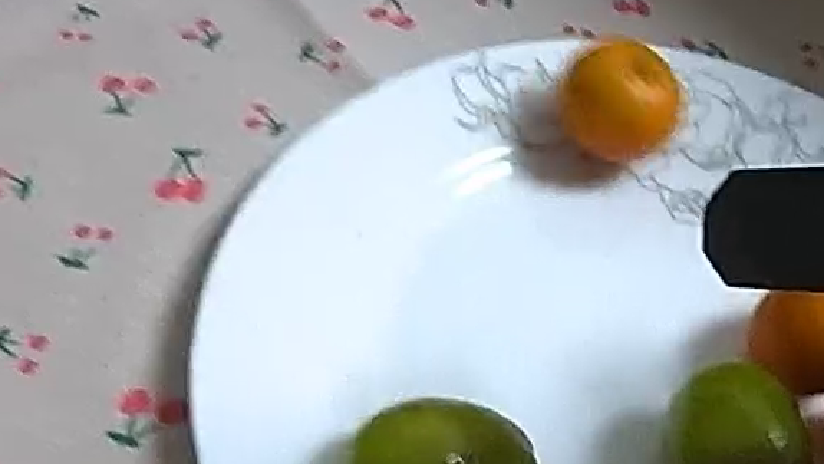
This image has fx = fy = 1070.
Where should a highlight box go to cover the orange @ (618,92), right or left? Right.
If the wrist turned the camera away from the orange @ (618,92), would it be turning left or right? Left.
